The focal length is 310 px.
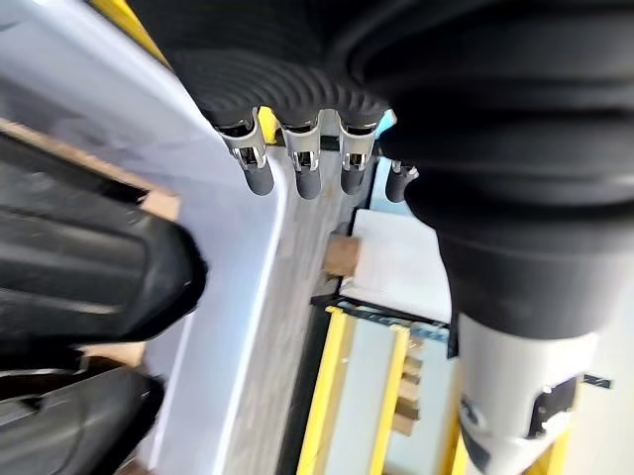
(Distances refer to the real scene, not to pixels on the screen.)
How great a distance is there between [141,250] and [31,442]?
0.698 ft

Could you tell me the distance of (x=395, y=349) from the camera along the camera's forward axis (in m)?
1.277

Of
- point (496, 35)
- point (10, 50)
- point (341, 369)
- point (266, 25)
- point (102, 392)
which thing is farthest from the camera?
point (341, 369)

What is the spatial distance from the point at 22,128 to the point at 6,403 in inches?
9.45

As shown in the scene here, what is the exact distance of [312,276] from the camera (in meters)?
1.319

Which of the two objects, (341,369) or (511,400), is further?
(341,369)

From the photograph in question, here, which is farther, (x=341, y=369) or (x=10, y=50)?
(x=341, y=369)

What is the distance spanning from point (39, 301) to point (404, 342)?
1191 mm

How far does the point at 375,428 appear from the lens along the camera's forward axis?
1.318 metres

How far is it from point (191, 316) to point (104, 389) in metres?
0.122

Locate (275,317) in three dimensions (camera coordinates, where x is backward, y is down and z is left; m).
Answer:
(-1.127, 0.226, 0.176)

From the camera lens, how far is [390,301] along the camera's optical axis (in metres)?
1.399

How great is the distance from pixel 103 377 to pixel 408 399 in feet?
3.977

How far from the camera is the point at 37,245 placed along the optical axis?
0.289m

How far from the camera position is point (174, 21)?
0.219 feet

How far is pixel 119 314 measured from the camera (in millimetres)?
367

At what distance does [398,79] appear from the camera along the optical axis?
56 millimetres

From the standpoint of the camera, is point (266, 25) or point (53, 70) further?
point (53, 70)

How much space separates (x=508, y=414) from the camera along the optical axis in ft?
0.213

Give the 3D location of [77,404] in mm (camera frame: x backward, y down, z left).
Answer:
(-328, 158, 260)

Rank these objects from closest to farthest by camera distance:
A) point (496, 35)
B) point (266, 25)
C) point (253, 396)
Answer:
point (496, 35), point (266, 25), point (253, 396)

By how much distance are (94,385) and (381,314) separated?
1.151 m

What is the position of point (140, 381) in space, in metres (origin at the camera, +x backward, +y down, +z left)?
(-0.392, 0.159, 0.232)
